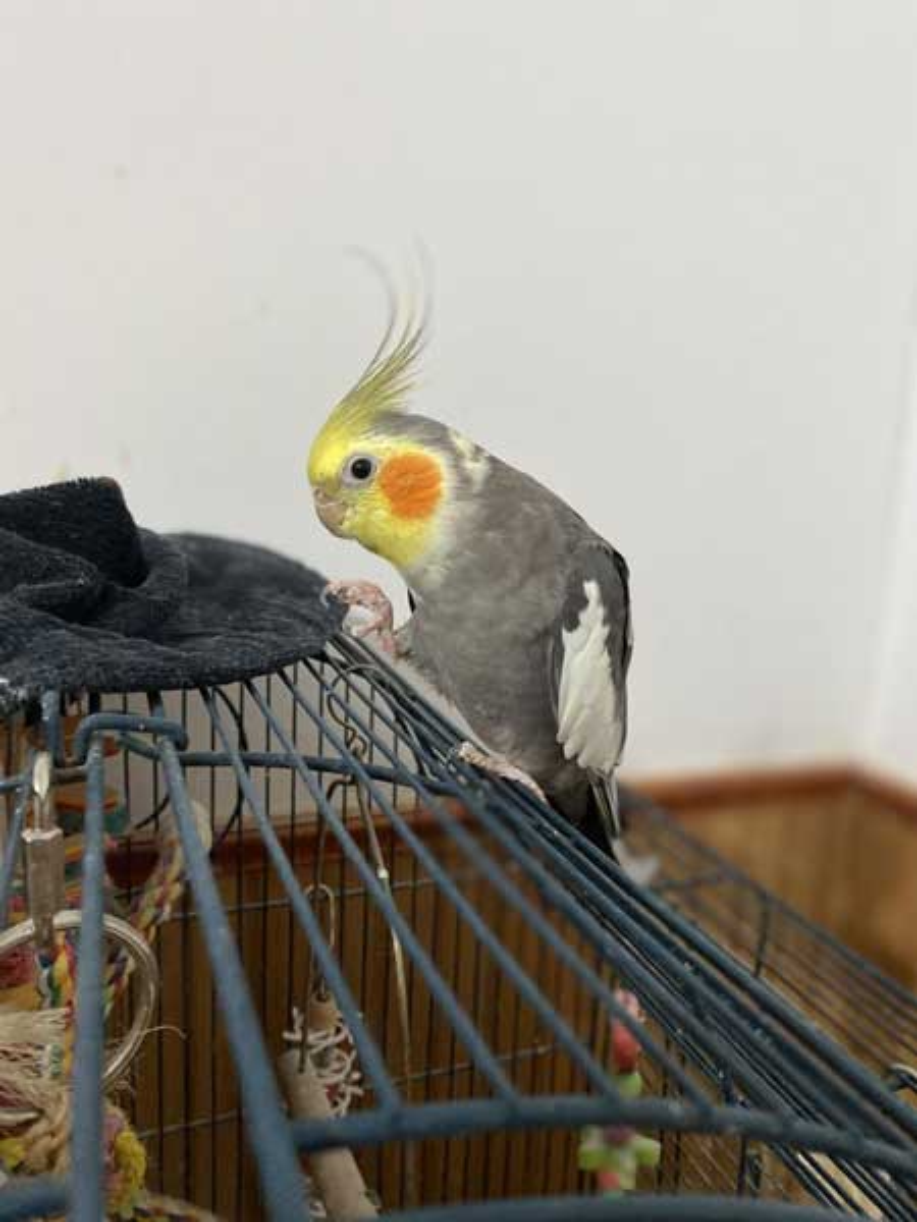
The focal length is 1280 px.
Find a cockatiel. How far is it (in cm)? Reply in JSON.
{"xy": [483, 587], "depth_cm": 33.0}
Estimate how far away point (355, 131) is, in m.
0.39
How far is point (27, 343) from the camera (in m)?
0.38
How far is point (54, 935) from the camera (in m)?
0.26
